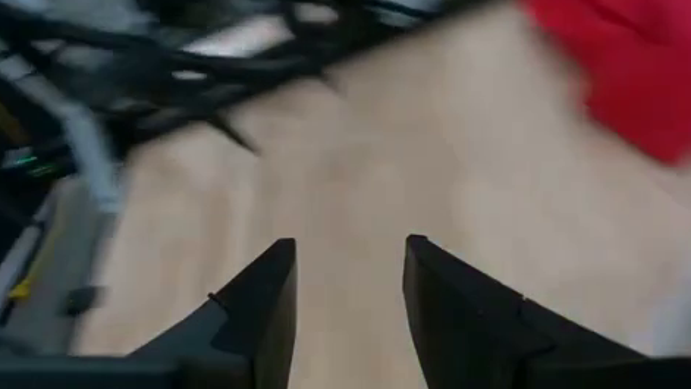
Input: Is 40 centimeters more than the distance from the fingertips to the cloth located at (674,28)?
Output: yep
